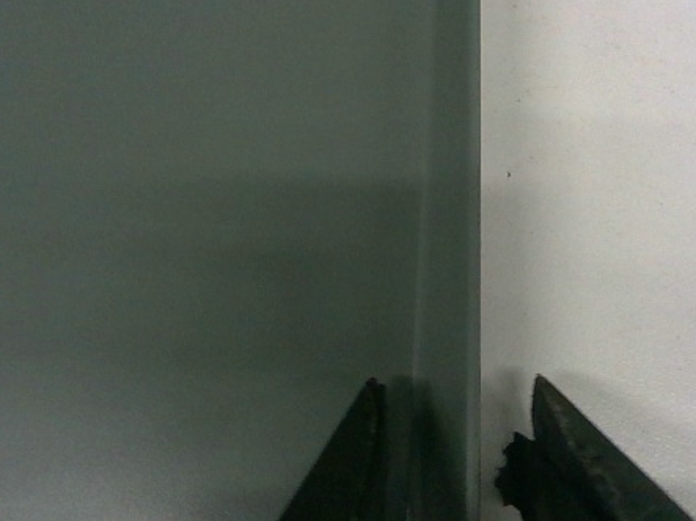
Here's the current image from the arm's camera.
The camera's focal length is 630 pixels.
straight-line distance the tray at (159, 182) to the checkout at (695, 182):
10.4 centimetres.
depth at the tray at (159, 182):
12.3 centimetres.
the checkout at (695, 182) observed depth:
11.8 centimetres.
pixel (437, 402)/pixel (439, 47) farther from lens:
Pixel (439, 47).
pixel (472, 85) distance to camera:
11.7 centimetres.
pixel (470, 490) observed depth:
9.1 centimetres.
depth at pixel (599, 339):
11.0 centimetres.
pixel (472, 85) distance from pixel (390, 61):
2.0 centimetres.
